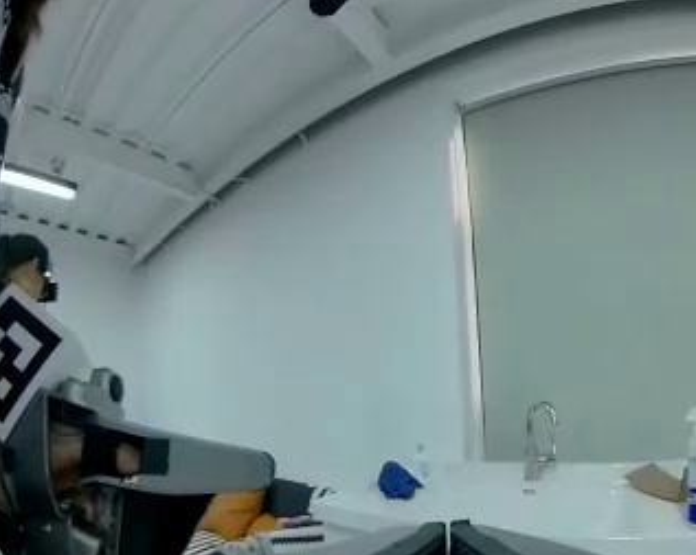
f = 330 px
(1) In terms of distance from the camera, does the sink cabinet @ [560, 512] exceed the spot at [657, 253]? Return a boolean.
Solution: false
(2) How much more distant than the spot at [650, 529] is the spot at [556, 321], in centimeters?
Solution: Measured from the camera, the spot at [556, 321] sits behind the spot at [650, 529] by 76.0 cm.
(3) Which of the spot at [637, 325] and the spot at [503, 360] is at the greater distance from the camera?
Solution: Of the two, the spot at [637, 325] and the spot at [503, 360], the farther is the spot at [503, 360].
